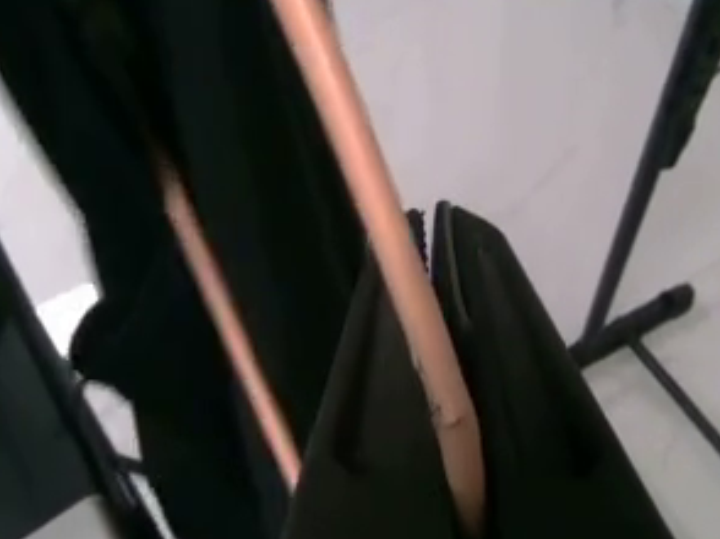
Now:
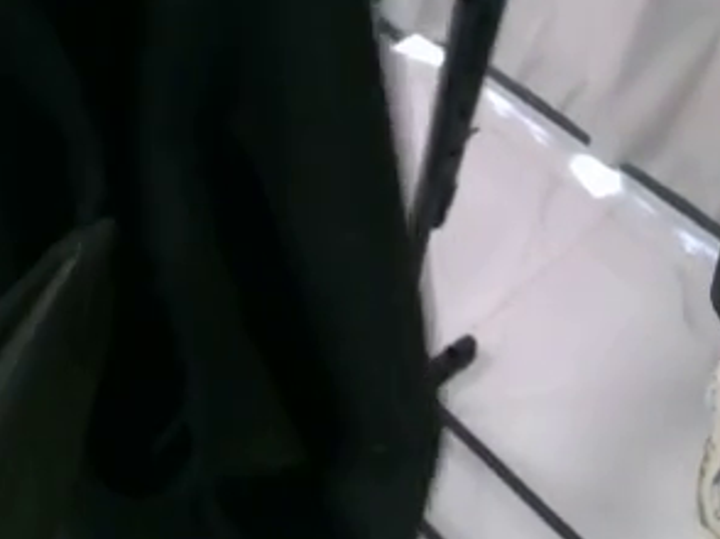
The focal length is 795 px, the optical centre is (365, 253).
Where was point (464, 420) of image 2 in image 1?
[669, 368]
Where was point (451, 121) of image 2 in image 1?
[698, 56]
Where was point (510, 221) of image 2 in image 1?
out of view
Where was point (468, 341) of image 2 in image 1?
[686, 290]
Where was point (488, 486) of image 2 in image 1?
[685, 437]
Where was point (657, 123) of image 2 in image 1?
out of view
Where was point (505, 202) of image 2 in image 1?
out of view
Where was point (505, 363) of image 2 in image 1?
out of view
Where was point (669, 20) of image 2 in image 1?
out of view
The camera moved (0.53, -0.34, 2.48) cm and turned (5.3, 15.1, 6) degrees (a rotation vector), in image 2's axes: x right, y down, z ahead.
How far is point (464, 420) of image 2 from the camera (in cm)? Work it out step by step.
Same point in image 1: (669, 368)
Lens distortion: small
With the camera's turn undone = (669, 368) rotated by (-5.3, -15.1, -6) degrees = (463, 414)
Disparity in y = 414 - 420 = -6 px, too small to triangulate
Depth ≈ 123.3 cm
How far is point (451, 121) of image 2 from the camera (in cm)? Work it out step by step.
Same point in image 1: (698, 56)
Lens distortion: small
With the camera's turn undone = (698, 56) rotated by (-5.3, -15.1, -6) degrees = (452, 123)
Disparity in y = 123 - 121 = 2 px, too small to triangulate
Depth ≈ 74.6 cm
